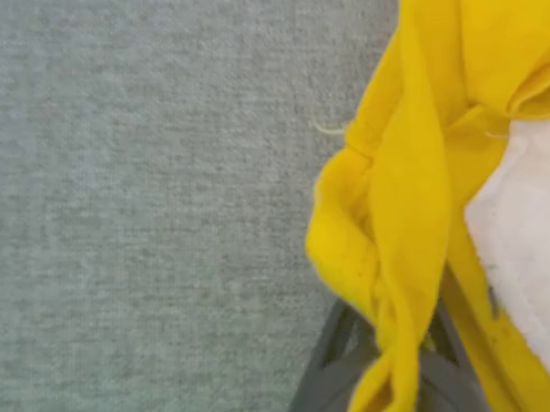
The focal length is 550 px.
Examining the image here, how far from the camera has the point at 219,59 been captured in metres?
0.12

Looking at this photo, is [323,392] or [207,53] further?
[207,53]

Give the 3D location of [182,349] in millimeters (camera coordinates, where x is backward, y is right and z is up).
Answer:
(-100, -15, -25)

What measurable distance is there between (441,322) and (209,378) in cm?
4.2

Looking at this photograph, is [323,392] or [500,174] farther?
[500,174]

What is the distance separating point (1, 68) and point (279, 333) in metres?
0.07

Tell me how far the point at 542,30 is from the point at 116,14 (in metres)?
0.09

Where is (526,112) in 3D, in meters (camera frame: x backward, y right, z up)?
(-0.101, 0.049, 0.019)

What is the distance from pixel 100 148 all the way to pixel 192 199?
0.02 metres

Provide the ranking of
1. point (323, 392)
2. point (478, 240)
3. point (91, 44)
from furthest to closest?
point (91, 44)
point (478, 240)
point (323, 392)

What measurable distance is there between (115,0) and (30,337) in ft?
0.22

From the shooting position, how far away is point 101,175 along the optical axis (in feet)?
0.36

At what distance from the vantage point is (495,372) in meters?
0.09

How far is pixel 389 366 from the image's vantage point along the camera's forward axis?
73 millimetres

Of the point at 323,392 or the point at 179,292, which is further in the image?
the point at 179,292

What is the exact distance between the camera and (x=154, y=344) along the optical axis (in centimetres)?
10.0

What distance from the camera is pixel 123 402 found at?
3.87 inches

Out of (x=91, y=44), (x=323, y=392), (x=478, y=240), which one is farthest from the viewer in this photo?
(x=91, y=44)

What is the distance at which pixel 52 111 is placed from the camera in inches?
4.48

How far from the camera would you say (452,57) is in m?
0.10

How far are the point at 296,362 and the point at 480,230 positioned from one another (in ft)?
0.14

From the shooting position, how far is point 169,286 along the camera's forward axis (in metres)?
0.10

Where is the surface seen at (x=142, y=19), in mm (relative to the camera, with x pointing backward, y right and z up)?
(-120, -26, 38)
